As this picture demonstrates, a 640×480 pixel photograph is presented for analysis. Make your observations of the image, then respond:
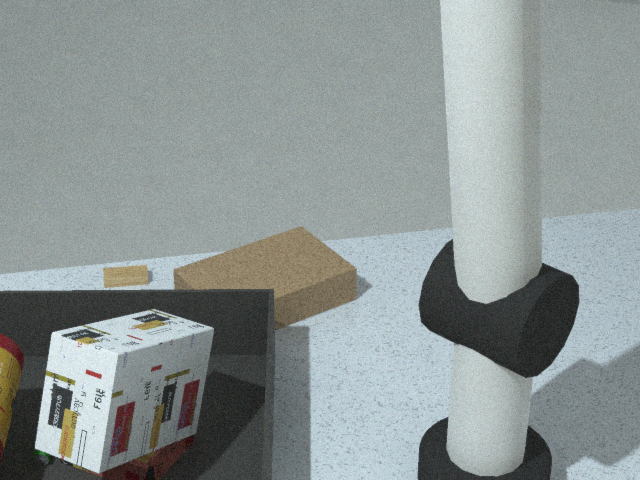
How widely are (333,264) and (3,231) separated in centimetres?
169.6

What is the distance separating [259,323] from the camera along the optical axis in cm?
113.6

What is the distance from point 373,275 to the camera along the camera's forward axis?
1.280 meters

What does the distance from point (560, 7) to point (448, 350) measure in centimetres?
302.7

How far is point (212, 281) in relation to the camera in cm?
119.8

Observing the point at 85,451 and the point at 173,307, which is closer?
the point at 85,451

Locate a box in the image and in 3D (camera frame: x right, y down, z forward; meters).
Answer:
(281, 268), at (-0.039, 0.029, 1.219)

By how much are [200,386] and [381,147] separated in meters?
2.163

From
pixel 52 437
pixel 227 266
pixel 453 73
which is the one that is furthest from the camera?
pixel 227 266

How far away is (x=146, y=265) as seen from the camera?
1.272 m

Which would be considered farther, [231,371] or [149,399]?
[231,371]

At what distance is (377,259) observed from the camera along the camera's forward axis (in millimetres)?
1307

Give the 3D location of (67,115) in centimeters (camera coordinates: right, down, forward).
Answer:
(-68.0, -33.5, 328.0)

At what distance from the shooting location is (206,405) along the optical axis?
1.090m

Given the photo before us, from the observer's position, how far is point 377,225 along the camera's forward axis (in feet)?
9.120

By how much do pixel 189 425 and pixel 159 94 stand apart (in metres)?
2.486

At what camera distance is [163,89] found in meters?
3.427

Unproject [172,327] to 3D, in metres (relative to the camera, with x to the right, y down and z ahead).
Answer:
(-0.118, 0.070, 0.974)
